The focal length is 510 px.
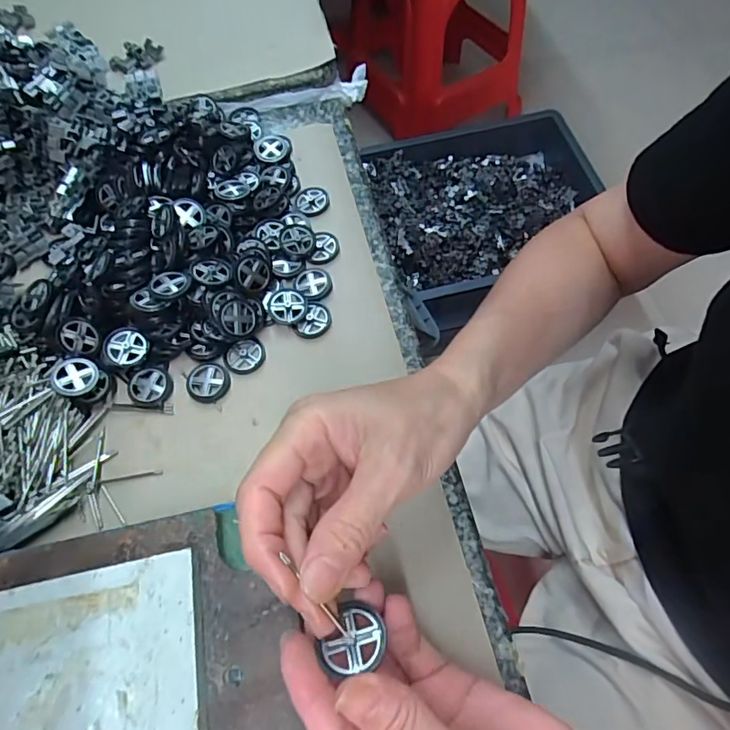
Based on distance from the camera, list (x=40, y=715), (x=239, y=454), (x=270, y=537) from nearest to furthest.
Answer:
(x=270, y=537)
(x=40, y=715)
(x=239, y=454)

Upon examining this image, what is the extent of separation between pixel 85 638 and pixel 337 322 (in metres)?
0.22

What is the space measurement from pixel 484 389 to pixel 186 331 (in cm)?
20.5

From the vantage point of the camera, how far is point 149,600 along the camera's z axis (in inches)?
9.15

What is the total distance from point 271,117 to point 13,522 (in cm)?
37.5

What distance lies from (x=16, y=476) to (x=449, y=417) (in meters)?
0.25

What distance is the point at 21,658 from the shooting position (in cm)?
22.3

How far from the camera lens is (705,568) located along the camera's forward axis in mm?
325

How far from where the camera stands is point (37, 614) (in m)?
0.23

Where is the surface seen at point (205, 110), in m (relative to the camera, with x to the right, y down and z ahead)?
(-0.139, -0.222, 0.447)

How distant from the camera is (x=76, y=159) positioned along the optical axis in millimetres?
423

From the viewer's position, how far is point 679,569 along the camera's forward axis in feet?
1.11

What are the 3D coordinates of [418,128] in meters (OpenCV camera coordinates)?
(0.143, -0.631, 1.372)

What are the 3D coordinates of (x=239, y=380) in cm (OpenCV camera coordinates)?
(-8.3, 1.0, 34.1)

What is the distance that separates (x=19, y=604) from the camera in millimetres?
234

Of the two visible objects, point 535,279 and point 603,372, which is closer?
point 535,279

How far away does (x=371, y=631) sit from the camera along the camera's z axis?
202 mm

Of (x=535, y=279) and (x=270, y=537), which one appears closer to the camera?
(x=270, y=537)

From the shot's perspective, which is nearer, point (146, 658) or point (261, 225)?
point (146, 658)

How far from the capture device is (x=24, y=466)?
30.5 centimetres

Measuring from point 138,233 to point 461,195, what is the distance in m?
0.84

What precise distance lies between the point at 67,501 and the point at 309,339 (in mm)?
176

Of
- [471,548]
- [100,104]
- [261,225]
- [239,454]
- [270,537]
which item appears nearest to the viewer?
[270,537]
